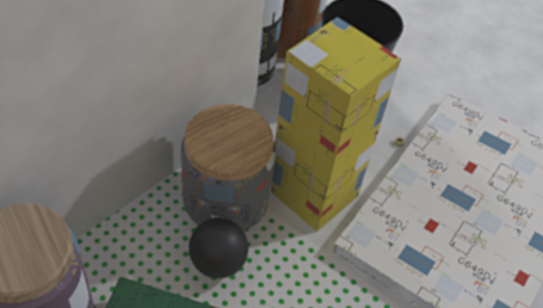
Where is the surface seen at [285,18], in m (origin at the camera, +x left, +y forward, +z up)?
(-0.016, 0.788, 0.156)

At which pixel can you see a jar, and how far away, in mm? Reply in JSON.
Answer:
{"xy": [227, 165], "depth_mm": 609}

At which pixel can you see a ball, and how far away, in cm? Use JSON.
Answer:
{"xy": [218, 247], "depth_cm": 61.7}

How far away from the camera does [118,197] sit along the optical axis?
678 mm

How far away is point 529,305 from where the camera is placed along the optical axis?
65.3cm

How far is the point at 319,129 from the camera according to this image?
1.954 ft

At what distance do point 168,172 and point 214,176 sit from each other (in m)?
0.122

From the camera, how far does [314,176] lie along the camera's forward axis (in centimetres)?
64.3

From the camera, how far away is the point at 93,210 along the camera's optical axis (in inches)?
25.95

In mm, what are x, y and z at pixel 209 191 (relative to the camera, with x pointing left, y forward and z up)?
(57, 628, -35)

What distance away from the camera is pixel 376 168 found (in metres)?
0.754

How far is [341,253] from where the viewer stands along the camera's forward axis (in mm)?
682

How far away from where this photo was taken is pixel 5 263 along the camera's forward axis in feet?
1.601
